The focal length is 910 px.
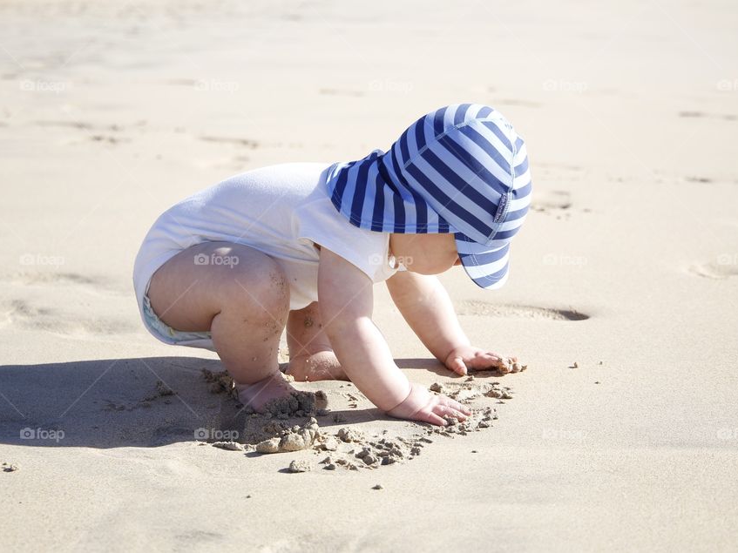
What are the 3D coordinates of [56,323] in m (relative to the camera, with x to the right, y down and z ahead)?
(-0.90, 0.14, 2.62)

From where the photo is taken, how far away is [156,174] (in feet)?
13.4

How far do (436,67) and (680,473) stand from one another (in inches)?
203

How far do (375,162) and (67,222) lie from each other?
5.69 feet

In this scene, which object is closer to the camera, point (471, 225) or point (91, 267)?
point (471, 225)

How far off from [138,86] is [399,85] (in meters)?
1.70

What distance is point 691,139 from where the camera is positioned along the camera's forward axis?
470 cm

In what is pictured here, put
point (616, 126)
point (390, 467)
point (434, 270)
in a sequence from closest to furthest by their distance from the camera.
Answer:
point (390, 467) < point (434, 270) < point (616, 126)

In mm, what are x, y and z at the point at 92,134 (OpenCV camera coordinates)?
(-1439, -740, 4758)

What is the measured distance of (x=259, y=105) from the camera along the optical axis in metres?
5.43

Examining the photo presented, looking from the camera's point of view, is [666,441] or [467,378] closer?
[666,441]

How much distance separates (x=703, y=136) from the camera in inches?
188

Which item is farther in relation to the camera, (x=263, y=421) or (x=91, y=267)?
(x=91, y=267)

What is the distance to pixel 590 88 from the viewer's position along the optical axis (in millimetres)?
5891

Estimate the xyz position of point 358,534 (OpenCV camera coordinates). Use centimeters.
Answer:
(-2, 44, 155)

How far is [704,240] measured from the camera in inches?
130

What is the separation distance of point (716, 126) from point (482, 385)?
3288 mm

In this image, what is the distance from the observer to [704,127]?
4947 millimetres

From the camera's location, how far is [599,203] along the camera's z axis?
12.3 feet

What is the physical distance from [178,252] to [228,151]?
2.32 m

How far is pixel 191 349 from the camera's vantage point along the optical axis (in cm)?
255

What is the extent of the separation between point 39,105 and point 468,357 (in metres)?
3.89

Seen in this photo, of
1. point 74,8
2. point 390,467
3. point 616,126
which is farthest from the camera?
point 74,8
